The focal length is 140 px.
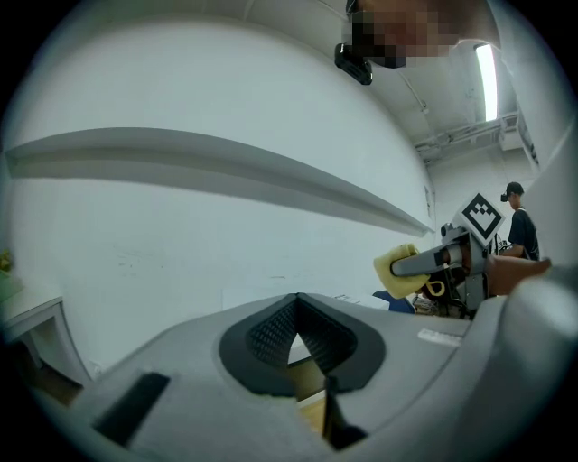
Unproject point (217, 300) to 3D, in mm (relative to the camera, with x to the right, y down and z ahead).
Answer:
(-308, 292, 494)

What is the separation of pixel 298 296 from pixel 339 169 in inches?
27.80

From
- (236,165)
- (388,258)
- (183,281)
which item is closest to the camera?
(388,258)

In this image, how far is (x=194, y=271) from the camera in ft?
1.525

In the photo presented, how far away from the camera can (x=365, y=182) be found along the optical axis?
759 mm

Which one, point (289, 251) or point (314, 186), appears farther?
point (314, 186)

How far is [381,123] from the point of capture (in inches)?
41.41

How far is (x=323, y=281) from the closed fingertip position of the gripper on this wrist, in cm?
71.9

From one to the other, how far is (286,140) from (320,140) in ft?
0.651

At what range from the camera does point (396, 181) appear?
3.376 feet

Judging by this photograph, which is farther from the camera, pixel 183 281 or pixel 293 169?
pixel 293 169

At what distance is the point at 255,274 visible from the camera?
1.906 ft

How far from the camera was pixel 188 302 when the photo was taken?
1.432ft

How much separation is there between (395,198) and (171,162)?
4.899 ft

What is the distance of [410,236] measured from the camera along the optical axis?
1.585m

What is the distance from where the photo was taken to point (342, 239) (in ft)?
2.817

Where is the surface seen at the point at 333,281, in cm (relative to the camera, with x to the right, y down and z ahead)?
(26.6, 31.7, 79.8)

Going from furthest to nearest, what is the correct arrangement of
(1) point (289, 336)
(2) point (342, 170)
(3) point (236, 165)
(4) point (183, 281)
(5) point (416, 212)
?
(5) point (416, 212) > (2) point (342, 170) > (3) point (236, 165) > (4) point (183, 281) > (1) point (289, 336)

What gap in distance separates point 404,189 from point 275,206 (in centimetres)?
133.2

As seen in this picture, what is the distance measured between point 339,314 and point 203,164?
68.4 cm

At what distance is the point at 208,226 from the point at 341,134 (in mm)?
863

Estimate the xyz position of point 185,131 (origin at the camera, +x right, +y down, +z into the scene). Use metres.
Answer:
(-0.358, -0.338, 0.333)

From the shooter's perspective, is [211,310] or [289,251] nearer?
[211,310]

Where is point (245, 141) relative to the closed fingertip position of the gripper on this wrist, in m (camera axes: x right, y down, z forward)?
(-0.175, -0.380, 0.323)

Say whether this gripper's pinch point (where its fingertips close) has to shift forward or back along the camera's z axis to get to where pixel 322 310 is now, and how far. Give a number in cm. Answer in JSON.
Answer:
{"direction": "back", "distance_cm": 3.0}

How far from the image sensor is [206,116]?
361 mm

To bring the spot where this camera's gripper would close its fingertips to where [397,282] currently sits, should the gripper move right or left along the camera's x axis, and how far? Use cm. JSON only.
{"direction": "right", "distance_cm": 15.7}
